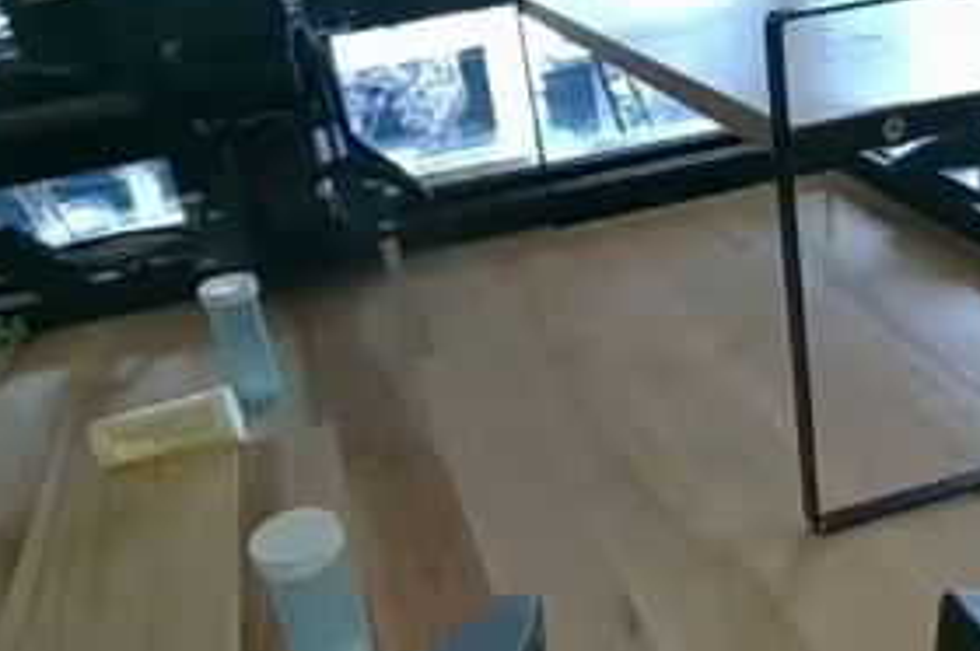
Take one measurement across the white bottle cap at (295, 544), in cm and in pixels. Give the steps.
Real size ≈ 2.6 cm
Edges: (255, 558), (341, 529)
Size in the image = sqrt((341 - 255)^2 + (558 - 529)^2) = 91 px
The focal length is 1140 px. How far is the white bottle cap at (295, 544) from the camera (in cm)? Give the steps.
Depth = focal length * real size / size in the image = 1140 * 2.6 / 91 = 32.6 cm
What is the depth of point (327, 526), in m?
0.337
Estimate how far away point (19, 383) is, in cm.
61.4
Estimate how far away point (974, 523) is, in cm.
40.6
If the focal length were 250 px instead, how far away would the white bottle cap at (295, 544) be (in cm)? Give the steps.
Depth = focal length * real size / size in the image = 250 * 2.6 / 91 = 7.1 cm
